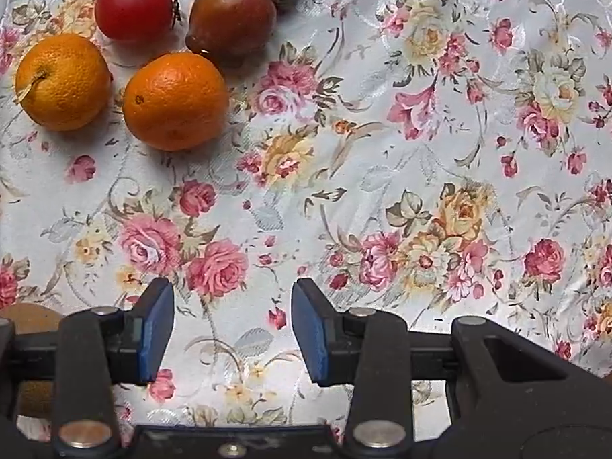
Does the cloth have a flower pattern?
Yes, it does.

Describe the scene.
A black gripper with blue pads on its open jaws is above a surface covered with a shiny floral cloth. Two orange citrus fruits and two reddish round items sit near the top left. A brownish rounded object is partly hidden behind the gripper at the lower left.

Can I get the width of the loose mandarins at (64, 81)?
~0.041 metres.

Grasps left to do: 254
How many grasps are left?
There are 254 grasps left to do.

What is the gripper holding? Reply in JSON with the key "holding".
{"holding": null}

